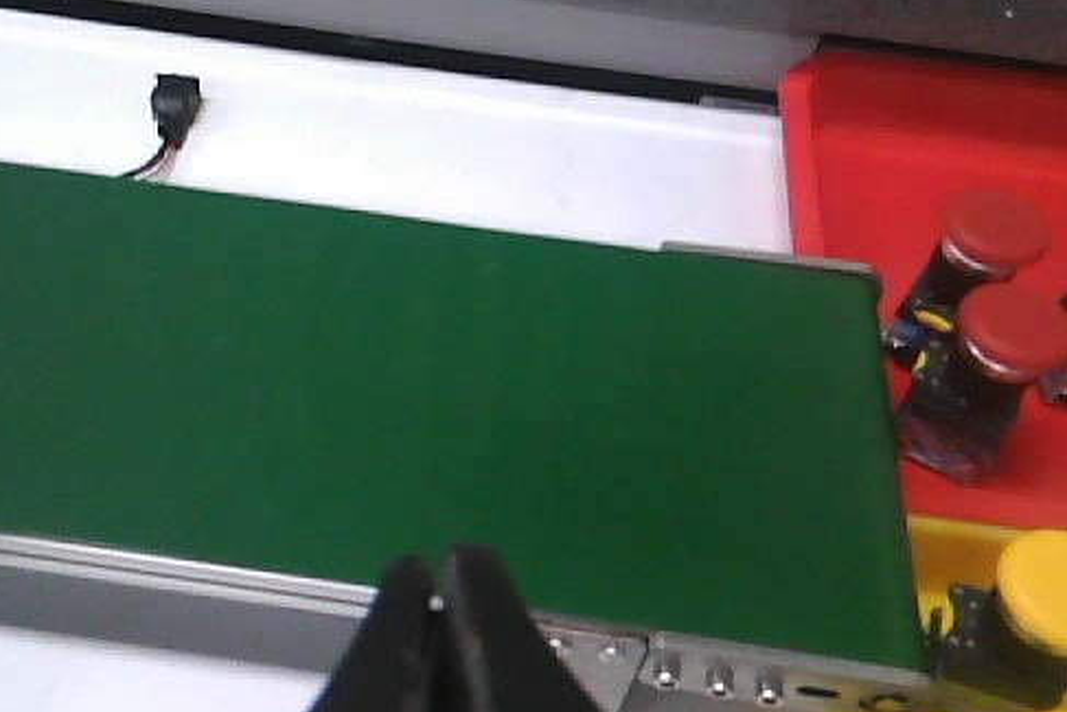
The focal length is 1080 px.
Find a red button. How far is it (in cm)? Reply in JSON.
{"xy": [1015, 329], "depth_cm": 36.1}
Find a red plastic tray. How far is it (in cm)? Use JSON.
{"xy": [888, 136], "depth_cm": 52.8}
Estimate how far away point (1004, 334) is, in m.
0.360
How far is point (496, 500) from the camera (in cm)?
32.5
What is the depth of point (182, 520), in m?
0.317
